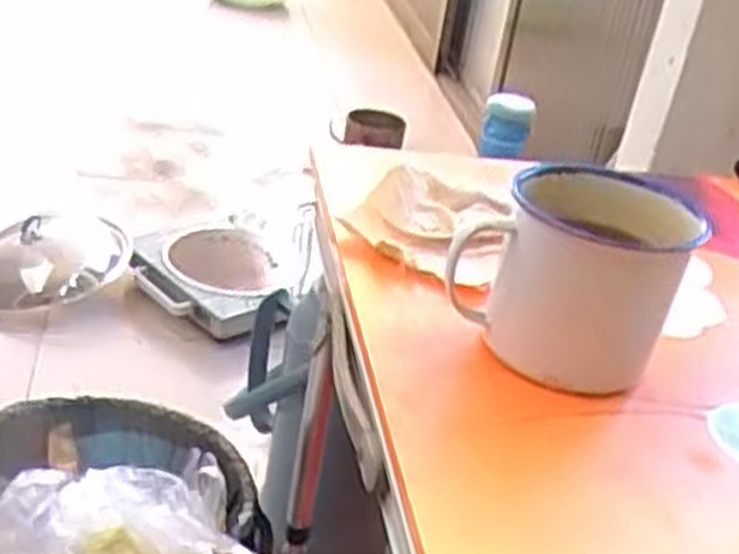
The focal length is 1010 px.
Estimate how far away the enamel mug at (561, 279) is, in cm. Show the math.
Endpoints: (622, 171), (522, 376)
Real size ≈ 13.1 cm
Apparent size = √((622 - 522)² + (376 - 171)²) = 228 px
Depth = focal length × real size / apparent size = 1010 × 13.1 / 228 = 58.0 cm
